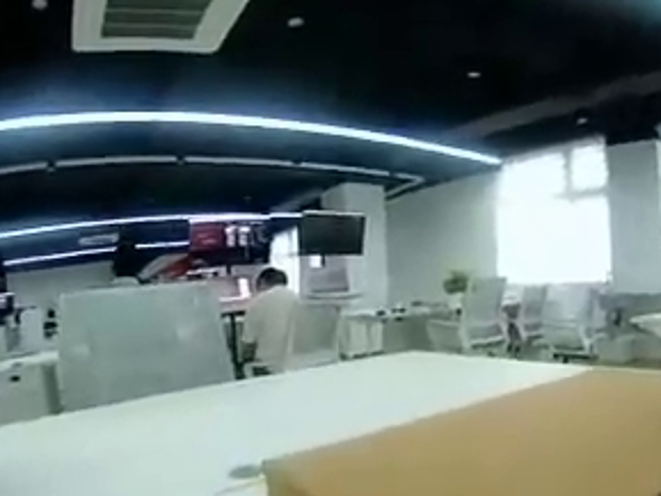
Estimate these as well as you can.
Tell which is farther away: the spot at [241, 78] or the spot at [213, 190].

The spot at [213, 190]

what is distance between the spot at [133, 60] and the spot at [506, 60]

267 cm

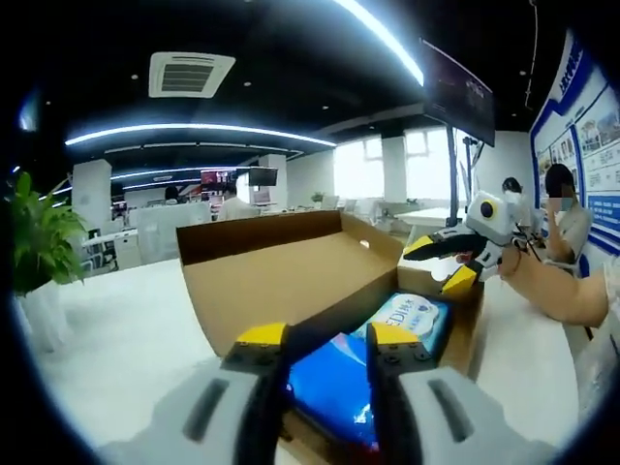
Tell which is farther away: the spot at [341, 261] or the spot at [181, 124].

The spot at [181, 124]

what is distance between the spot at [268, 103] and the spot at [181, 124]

159 cm

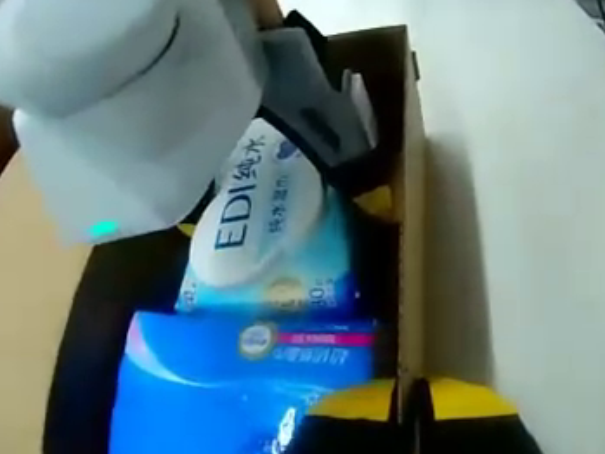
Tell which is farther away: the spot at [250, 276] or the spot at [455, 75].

The spot at [455, 75]

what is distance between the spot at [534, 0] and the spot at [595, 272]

39 cm

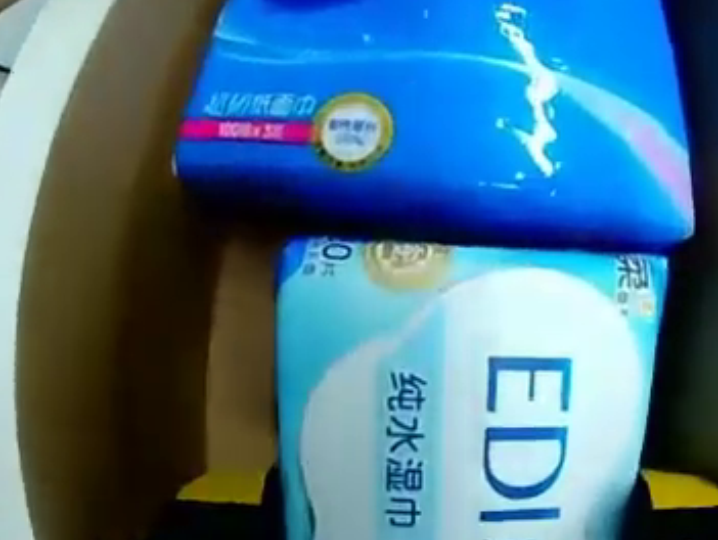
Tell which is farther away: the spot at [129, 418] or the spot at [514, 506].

The spot at [129, 418]

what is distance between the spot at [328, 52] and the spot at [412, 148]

3 cm

